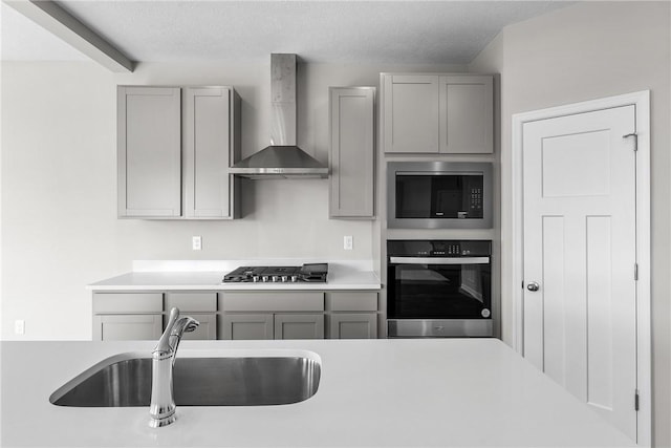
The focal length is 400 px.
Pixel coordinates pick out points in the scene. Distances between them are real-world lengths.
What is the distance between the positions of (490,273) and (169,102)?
2628mm

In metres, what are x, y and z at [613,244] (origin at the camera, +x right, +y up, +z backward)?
(1.55, -0.12, -2.25)

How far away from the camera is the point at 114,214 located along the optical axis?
3.38 metres

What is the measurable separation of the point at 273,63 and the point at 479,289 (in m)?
2.27

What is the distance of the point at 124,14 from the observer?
2.52 m

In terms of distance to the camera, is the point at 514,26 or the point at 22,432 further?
the point at 514,26

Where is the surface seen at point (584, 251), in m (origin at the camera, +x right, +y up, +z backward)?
(1.46, -0.16, -2.37)

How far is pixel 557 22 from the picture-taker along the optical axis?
2.48 m

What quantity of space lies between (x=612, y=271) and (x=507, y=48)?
5.07 ft

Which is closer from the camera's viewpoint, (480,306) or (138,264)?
(480,306)

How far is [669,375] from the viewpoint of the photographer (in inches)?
80.4

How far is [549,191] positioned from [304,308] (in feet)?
5.74

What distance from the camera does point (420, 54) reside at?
3.14 m

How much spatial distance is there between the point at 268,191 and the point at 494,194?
5.75 feet

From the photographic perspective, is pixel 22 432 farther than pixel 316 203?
No

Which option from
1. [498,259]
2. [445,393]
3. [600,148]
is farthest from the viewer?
[498,259]

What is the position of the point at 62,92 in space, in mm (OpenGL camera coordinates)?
(-2238, 1074, -3318)

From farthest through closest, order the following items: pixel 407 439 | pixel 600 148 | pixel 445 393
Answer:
pixel 600 148, pixel 445 393, pixel 407 439

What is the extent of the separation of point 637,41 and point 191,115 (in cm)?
282

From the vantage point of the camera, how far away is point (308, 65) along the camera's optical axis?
11.0 feet

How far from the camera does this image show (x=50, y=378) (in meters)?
1.18

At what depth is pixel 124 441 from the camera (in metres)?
0.85

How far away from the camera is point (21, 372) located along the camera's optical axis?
121 cm
